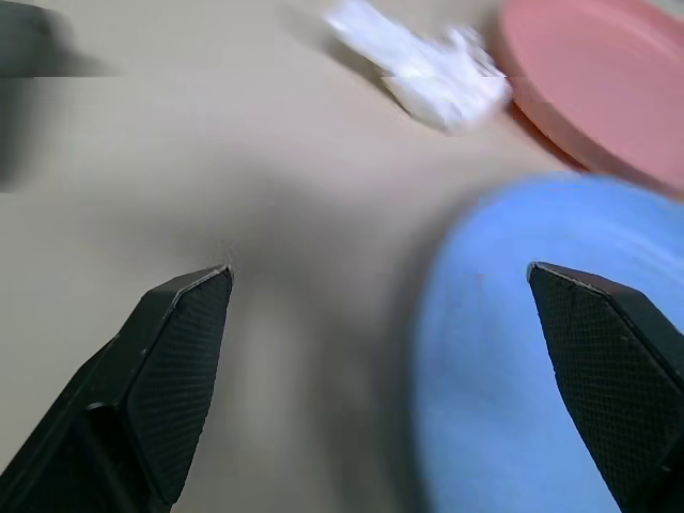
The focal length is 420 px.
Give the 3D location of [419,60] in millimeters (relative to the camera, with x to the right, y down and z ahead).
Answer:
(40, -96, 206)

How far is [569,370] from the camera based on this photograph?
0.275ft

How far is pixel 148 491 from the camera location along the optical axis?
0.210 feet

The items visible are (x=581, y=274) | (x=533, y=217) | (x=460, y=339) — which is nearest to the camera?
(x=581, y=274)

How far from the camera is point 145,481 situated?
0.063 m

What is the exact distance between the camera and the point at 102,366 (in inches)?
2.41

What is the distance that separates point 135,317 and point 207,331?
0.059 ft

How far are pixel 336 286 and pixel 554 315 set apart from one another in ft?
0.245

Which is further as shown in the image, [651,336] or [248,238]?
[248,238]

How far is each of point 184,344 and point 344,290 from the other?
8.2cm

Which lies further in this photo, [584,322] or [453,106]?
[453,106]

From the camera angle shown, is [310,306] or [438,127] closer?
[310,306]

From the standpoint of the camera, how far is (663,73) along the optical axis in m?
0.299

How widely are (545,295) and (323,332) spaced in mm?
69

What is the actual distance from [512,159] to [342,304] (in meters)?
0.135

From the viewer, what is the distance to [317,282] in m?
0.148

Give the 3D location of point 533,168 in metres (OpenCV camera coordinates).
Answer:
(0.103, -0.046, 0.221)

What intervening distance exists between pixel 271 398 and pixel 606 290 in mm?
90

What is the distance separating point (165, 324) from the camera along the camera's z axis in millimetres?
67

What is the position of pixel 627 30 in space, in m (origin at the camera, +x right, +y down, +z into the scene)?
(0.215, -0.167, 0.309)

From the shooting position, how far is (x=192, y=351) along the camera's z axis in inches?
2.98

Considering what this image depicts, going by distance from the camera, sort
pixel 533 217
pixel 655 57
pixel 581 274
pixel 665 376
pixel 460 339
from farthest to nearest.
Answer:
pixel 655 57 > pixel 533 217 > pixel 460 339 > pixel 581 274 > pixel 665 376

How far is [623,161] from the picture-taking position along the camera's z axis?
0.697ft
